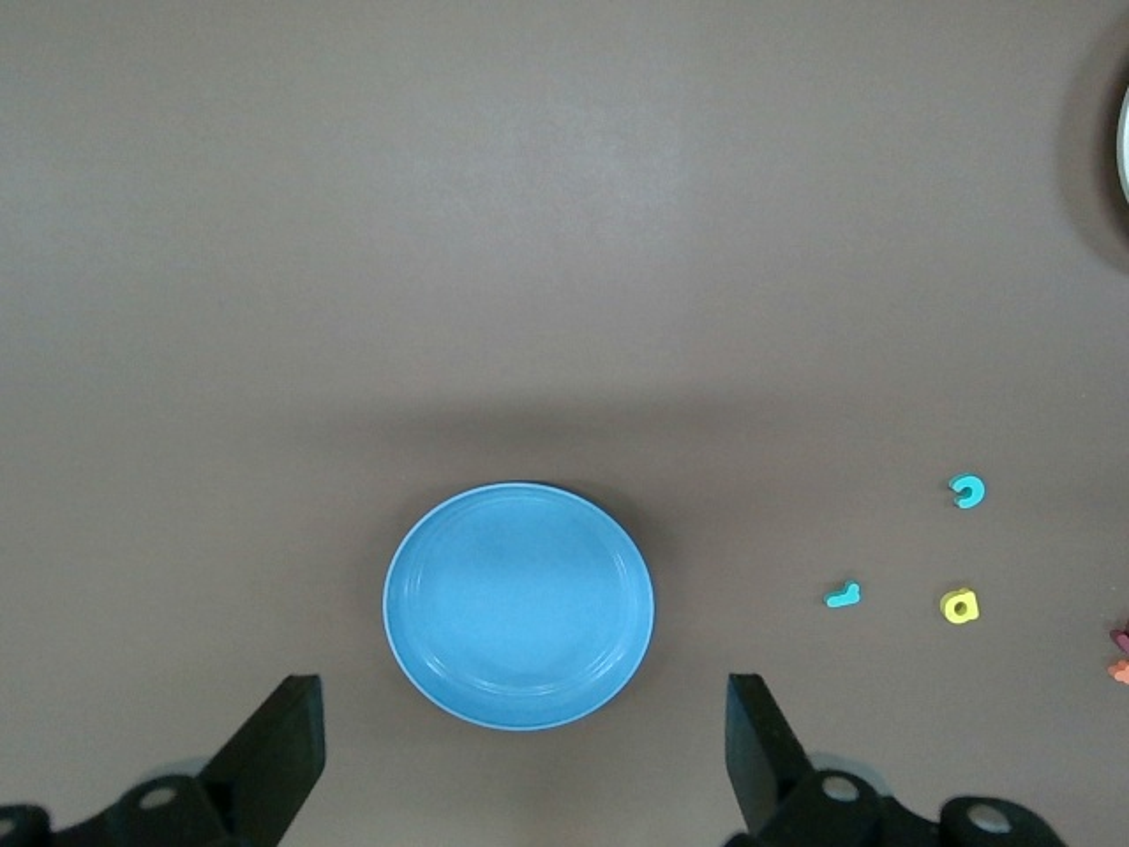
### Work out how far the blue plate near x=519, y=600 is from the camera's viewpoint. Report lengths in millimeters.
517 millimeters

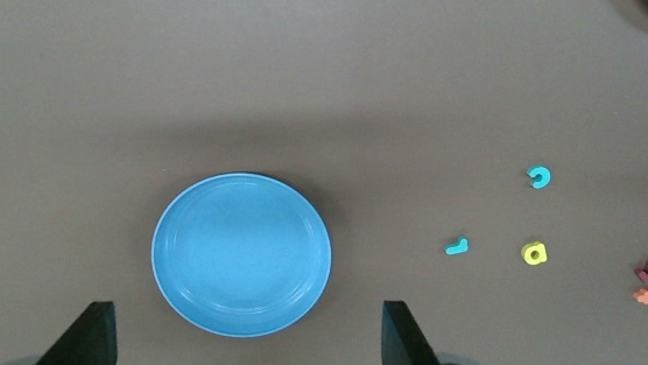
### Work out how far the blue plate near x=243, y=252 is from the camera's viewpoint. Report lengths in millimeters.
515 millimeters

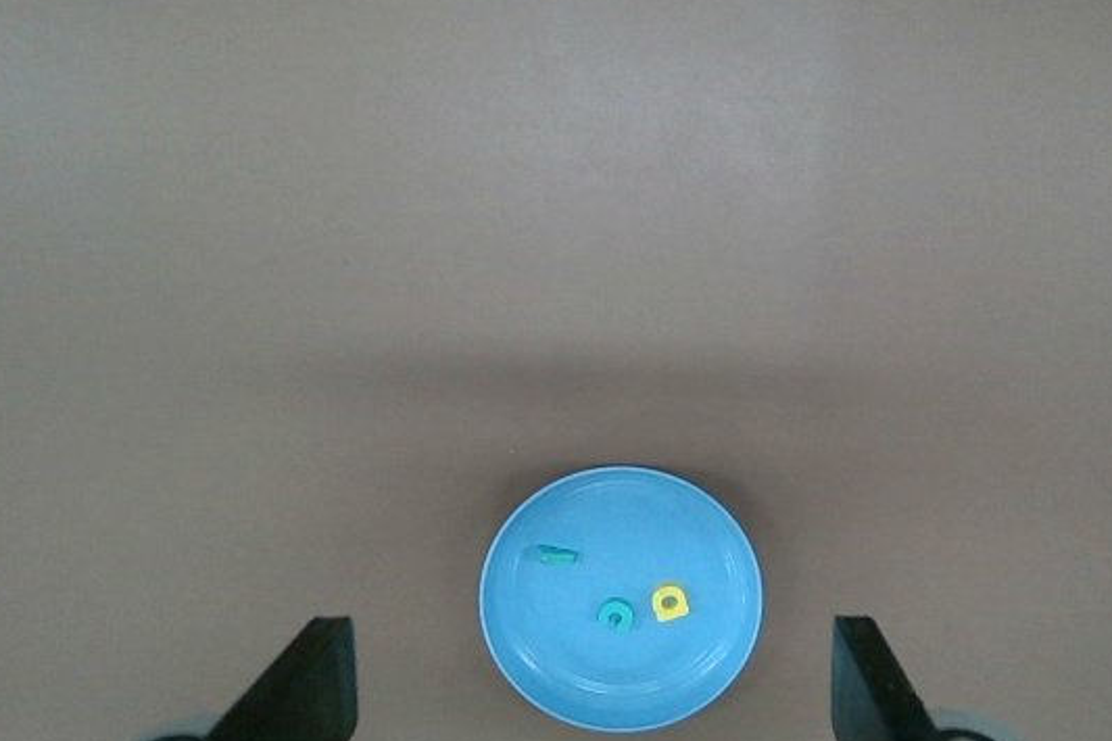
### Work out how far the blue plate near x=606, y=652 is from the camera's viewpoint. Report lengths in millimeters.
588 millimeters

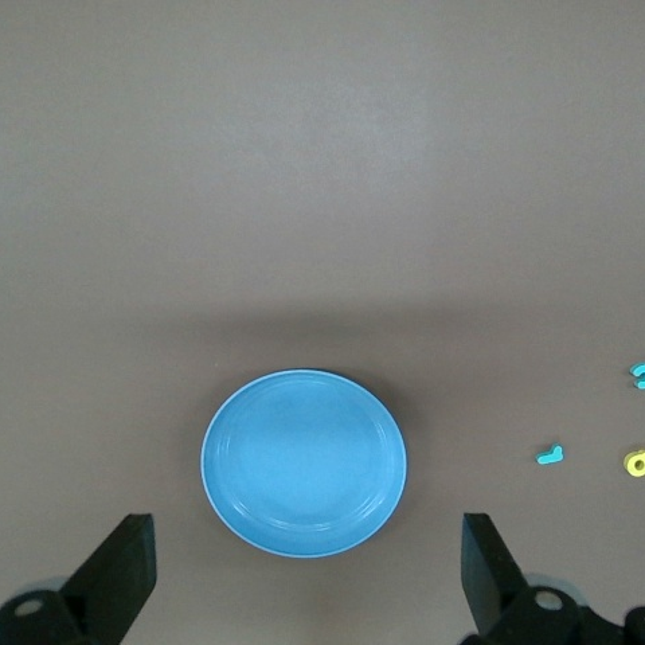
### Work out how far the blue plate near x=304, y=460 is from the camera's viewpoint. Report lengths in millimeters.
519 millimeters

